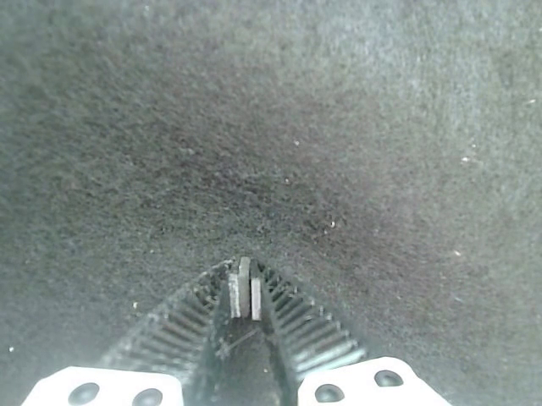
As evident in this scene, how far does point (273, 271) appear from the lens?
141 mm

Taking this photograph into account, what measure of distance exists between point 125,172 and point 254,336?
0.262ft

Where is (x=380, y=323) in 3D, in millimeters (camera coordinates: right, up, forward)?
(45, -50, 152)

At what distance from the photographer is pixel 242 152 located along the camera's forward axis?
13.2 centimetres

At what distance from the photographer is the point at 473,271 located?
146 millimetres

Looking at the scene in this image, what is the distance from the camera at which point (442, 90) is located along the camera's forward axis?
125mm

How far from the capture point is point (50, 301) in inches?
5.96

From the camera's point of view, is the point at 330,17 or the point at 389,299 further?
the point at 389,299

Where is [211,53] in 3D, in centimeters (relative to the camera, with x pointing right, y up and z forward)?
(-1.7, 4.5, 12.1)

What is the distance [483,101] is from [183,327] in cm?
11.9

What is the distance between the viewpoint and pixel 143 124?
13.1 centimetres

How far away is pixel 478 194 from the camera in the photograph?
0.449 ft

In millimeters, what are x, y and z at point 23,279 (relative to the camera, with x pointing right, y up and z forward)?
(-94, -32, 149)

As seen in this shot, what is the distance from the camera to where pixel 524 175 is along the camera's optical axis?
0.133m

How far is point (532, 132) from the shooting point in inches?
5.11

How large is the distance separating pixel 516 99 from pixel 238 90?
91mm

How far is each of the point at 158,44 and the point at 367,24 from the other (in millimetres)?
64

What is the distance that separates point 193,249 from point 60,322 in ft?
0.207

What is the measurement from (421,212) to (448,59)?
5.2cm
